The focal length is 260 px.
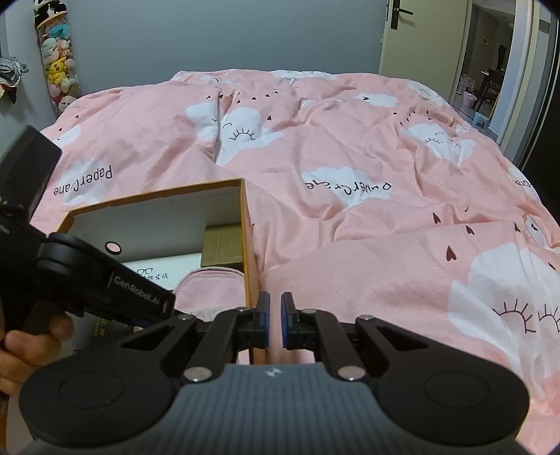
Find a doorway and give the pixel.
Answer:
(490,70)

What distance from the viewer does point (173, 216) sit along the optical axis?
0.27 metres

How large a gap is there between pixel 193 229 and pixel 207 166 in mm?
152

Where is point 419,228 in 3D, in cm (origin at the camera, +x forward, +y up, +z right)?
(28.3, 0.5, 17.3)

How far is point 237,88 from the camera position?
62.7 centimetres

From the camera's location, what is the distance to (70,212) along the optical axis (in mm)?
240

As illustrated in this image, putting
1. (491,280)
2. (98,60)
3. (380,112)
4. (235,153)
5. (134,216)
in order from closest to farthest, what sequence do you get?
1. (491,280)
2. (134,216)
3. (235,153)
4. (380,112)
5. (98,60)

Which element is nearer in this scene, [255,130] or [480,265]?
[480,265]

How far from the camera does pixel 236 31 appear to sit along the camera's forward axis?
1404mm

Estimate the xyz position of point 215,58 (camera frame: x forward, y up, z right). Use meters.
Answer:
(1.530, 1.237, -0.435)

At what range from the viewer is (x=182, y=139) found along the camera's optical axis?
1.368 feet

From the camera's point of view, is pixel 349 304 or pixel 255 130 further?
pixel 255 130

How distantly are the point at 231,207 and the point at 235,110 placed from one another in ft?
1.18

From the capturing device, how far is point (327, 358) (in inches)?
2.45

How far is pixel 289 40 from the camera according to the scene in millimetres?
1491

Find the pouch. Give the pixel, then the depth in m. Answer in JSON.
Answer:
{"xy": [210, 284], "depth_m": 0.227}

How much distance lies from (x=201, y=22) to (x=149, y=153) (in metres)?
1.62

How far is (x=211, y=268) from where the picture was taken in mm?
247

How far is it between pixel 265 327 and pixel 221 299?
0.427 feet

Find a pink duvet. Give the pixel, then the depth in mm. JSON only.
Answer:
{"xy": [350, 158], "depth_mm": 465}
